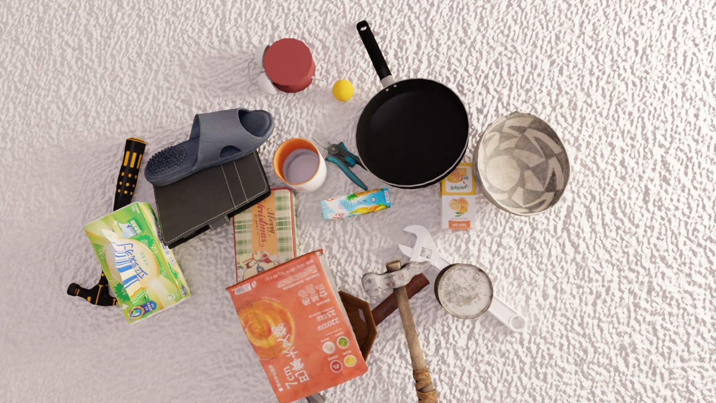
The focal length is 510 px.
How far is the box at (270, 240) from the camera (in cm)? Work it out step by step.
Opposite edges: (289, 188), (237, 281)
True span: about 19.2 cm
Apparent span = sqrt((289 - 237)^2 + (281 - 188)^2) = 107 px
Depth = focal length * true span / apparent span = 510 * 19.2 / 107 = 91.5 cm
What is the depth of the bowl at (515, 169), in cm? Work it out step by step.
Opposite edges: (521, 112), (521, 215)
True span: about 17.9 cm
Apparent span = 215 - 112 = 103 px
Depth = focal length * true span / apparent span = 510 * 17.9 / 103 = 88.6 cm
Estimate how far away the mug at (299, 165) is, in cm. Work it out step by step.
Opposite edges: (299, 137), (299, 191)
True span: about 9.6 cm
Apparent span = 191 - 137 = 54 px
Depth = focal length * true span / apparent span = 510 * 9.6 / 54 = 90.7 cm
